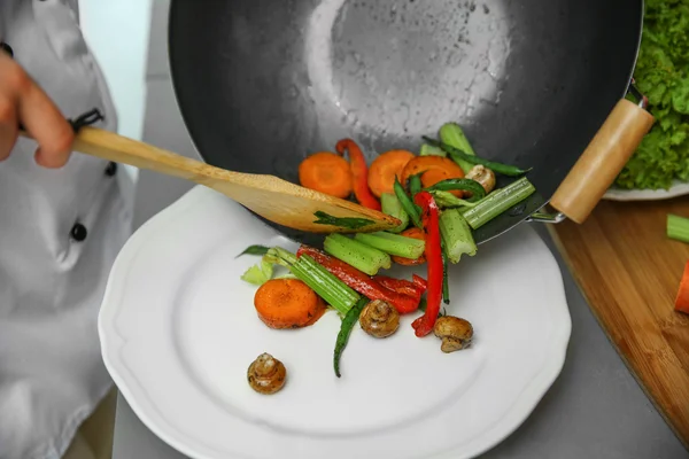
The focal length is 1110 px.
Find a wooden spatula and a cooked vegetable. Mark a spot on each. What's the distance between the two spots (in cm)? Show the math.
Wooden spatula: at (237, 185), depth ~ 68.0 cm
Cooked vegetable: at (432, 264), depth ~ 72.8 cm
Offset in the image plane ~ 13.3 cm
Depth offset = 72.8 - 68.0 = 4.8 cm
Distance = sqrt(offset in the image plane**2 + depth offset**2) = sqrt(13.3**2 + 4.8**2) = 14.1 cm
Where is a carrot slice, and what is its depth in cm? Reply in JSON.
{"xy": [287, 304], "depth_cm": 72.3}
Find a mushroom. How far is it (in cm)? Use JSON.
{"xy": [266, 374], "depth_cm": 67.5}
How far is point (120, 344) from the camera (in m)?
0.70
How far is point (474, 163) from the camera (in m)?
0.78
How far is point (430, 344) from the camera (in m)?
0.72
